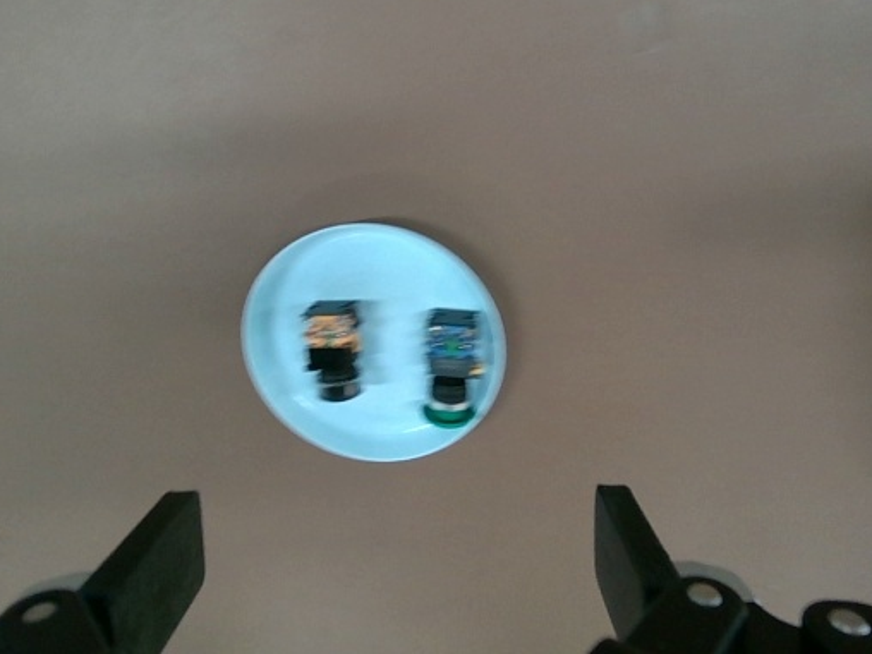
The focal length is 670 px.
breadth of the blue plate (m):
0.19
